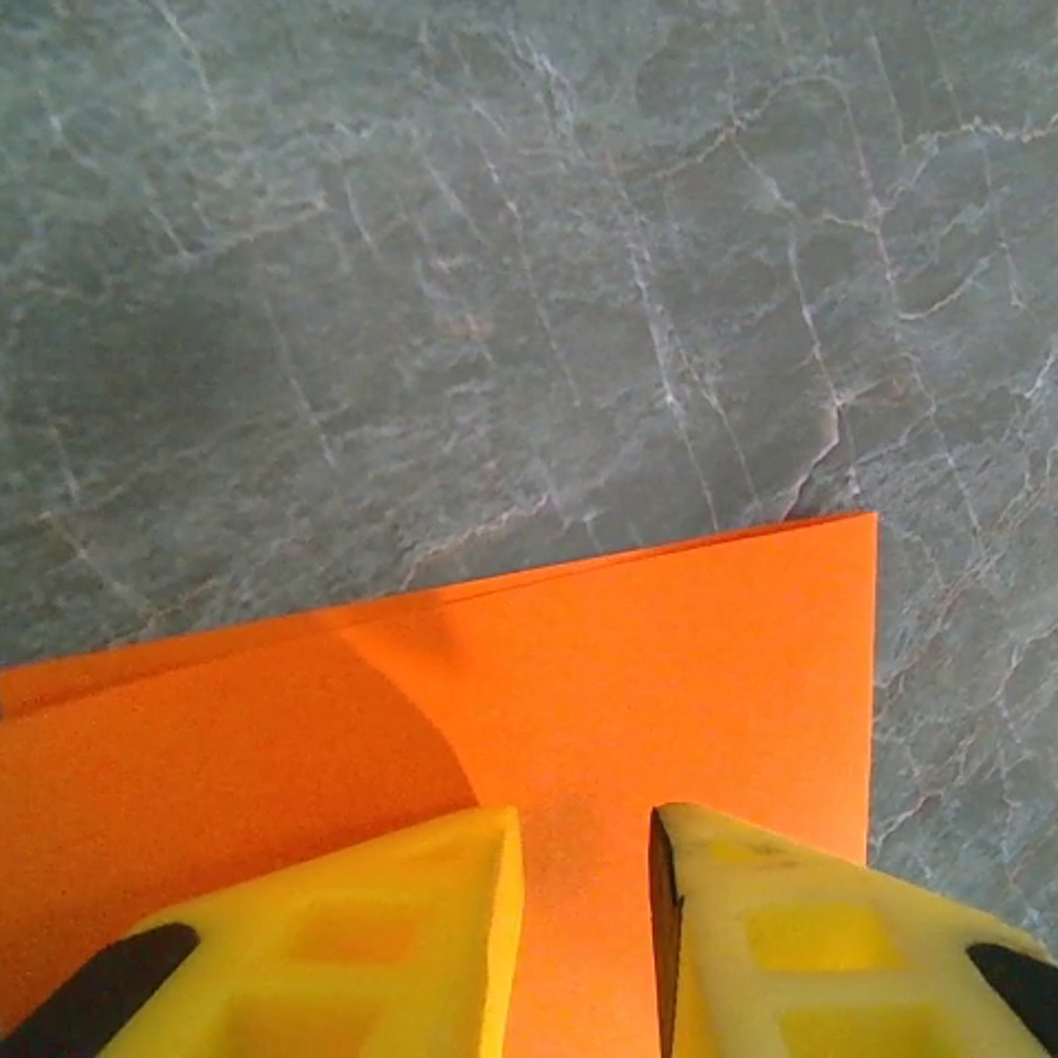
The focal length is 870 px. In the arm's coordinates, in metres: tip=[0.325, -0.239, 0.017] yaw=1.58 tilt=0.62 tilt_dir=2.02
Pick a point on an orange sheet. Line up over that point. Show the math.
Orange sheet: at (605, 688)
Where the gripper would land: (564, 843)
Error right in the picture ~ 0.005 m
Error up in the picture ~ 0.017 m
Picture right, in the arm's axes = (cos(yaw), sin(yaw)) = (cos(1.58), sin(1.58)) = (-0.009, 1.000)
Picture up, in the arm's axes = (-sin(yaw), cos(yaw)) = (-1.000, -0.009)
Move = error right * picture right + error up * picture up = 0.005 * (-0.009, 1.000) + 0.017 * (-1.000, -0.009) = (-0.017, 0.005) m
Goal = tip + move = (0.325, -0.239) + (-0.017, 0.005) = (0.308, -0.234) m
Distance to move = sqrt((-0.017)**2 + 0.005**2) = 0.018 m
Lined up to begin with (within 0.02 m)? 0.018 < 0.02, so yes
